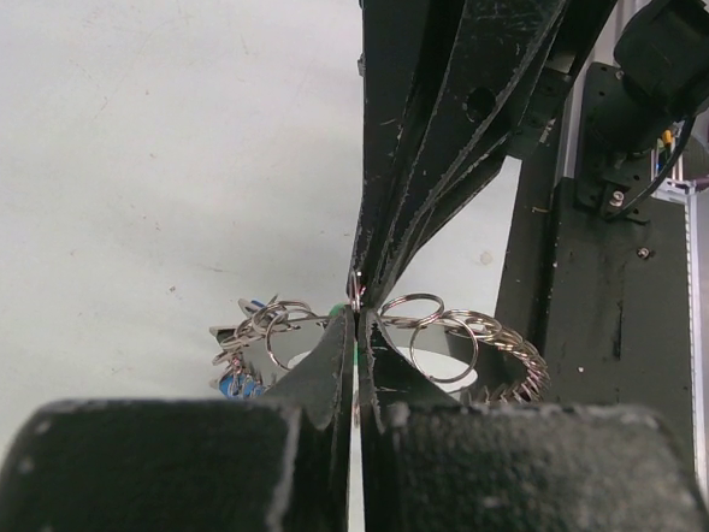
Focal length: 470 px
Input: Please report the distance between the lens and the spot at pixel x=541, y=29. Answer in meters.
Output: 0.107 m.
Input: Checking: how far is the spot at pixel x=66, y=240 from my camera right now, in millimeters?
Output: 383 mm.
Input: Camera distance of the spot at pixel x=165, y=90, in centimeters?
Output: 46.0 cm.
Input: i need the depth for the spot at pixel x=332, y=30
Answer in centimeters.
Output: 51.6 cm.
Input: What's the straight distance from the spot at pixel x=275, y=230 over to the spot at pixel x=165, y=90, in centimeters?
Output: 19.4 cm.
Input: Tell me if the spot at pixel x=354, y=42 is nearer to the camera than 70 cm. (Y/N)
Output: Y.
